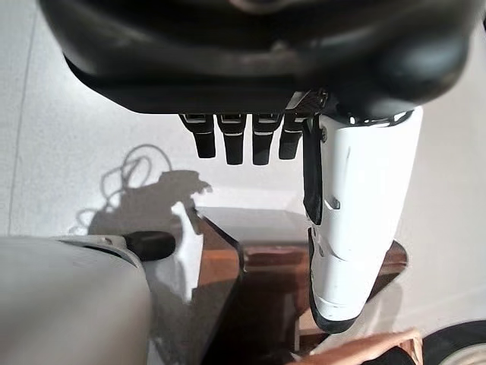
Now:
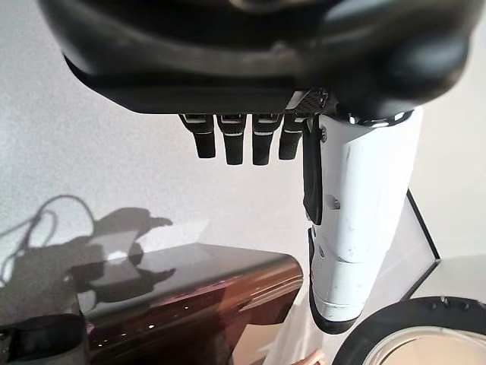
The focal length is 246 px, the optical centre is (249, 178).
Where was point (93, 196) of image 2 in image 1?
hidden
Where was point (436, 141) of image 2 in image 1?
out of view
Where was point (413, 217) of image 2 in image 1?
out of view
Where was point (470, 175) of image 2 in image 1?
out of view
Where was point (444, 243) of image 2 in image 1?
out of view
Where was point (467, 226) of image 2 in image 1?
out of view
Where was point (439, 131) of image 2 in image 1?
out of view
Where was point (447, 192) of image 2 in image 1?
out of view
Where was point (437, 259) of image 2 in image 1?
out of view
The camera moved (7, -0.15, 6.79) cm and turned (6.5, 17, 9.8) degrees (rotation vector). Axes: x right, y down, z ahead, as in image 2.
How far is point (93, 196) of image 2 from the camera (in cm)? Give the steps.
Same point in image 1: hidden, so can't triangulate
Depth by eye ≈ 52.4 cm
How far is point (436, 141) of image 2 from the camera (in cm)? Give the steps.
Same point in image 1: out of view, so can't triangulate
Depth by eye ≈ 122.7 cm
